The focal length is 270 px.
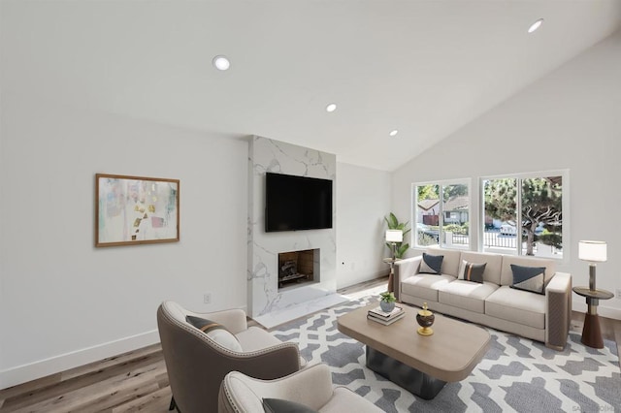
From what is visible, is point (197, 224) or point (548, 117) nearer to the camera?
point (197, 224)

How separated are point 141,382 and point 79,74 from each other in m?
2.69

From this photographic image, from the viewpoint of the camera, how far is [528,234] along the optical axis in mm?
4457

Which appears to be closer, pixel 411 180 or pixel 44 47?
pixel 44 47

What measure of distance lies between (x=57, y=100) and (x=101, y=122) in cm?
34

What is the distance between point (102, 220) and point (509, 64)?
5337 millimetres

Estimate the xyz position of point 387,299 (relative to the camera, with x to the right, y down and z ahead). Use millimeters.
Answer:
(758, 911, 2619)

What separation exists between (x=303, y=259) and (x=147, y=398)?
292cm

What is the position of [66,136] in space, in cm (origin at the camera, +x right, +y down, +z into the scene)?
(-227, -66, 248)

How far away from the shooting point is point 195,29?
218 cm

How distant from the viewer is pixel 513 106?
14.7 feet

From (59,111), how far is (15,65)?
425 mm

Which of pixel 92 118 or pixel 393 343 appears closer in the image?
pixel 393 343

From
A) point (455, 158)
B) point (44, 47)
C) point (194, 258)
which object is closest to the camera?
point (44, 47)

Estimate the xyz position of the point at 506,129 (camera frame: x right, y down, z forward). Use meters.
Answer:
(3.36, -1.32, 4.56)

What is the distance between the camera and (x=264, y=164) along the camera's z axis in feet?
12.2

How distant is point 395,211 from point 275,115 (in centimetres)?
389

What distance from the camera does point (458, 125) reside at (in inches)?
196

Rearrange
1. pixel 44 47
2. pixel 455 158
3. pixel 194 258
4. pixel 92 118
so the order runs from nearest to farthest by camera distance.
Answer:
pixel 44 47
pixel 92 118
pixel 194 258
pixel 455 158

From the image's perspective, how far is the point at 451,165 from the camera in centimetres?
524

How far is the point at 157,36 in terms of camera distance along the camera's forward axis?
216 centimetres

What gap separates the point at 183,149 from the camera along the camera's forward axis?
3.17 metres

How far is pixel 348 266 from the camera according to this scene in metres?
5.22
